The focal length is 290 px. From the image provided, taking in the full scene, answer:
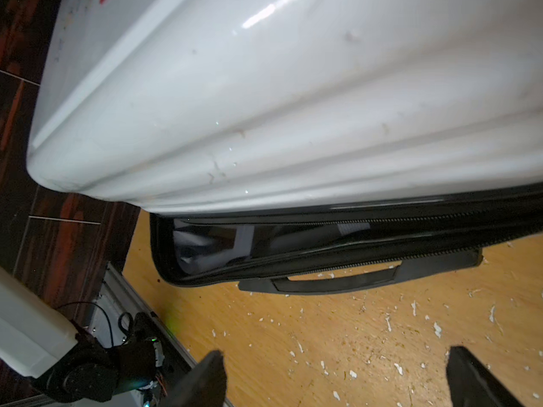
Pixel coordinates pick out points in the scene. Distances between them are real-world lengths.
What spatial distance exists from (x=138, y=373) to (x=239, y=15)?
1.742ft

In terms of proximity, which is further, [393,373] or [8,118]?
[8,118]

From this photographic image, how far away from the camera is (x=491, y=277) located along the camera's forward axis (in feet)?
0.652

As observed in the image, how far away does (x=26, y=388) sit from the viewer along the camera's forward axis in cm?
75.3

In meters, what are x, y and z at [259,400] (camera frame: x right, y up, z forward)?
(-0.011, -0.223, 0.360)

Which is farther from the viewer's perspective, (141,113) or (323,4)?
(141,113)

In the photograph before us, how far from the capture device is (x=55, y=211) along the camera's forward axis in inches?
27.01

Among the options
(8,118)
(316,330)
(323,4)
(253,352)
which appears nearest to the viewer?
(323,4)

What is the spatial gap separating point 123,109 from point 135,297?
1.971 ft

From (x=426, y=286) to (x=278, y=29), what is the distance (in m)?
0.243

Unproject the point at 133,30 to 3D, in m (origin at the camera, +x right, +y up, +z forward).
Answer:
(-0.038, 0.046, 0.091)

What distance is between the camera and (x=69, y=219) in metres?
0.703

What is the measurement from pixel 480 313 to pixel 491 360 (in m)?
0.032

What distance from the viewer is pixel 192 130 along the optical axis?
95 millimetres

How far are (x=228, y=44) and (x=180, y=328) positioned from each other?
19.89 inches

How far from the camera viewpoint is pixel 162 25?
0.265 feet

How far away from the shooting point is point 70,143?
14.9 cm

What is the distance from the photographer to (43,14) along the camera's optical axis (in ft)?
1.954

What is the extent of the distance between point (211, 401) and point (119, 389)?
469 mm

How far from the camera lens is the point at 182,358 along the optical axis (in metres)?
0.478

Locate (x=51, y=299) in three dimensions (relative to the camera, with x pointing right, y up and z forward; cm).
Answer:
(-46.0, -19.3, 72.4)

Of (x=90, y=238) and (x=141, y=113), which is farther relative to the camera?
(x=90, y=238)

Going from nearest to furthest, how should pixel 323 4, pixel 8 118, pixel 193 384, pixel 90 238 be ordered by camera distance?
pixel 323 4 → pixel 193 384 → pixel 8 118 → pixel 90 238
